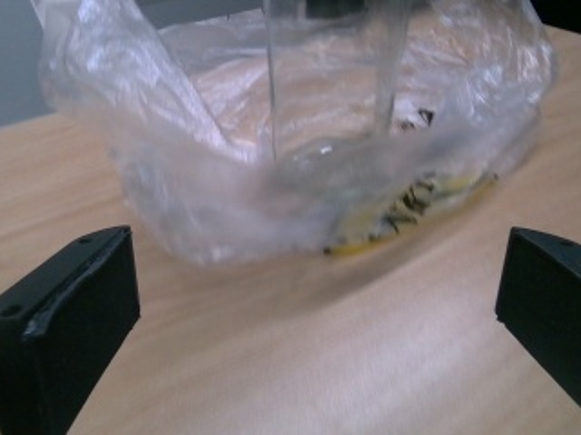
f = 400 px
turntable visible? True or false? false
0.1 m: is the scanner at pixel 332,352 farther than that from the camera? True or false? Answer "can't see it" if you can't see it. can't see it
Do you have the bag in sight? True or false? true
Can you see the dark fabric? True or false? false
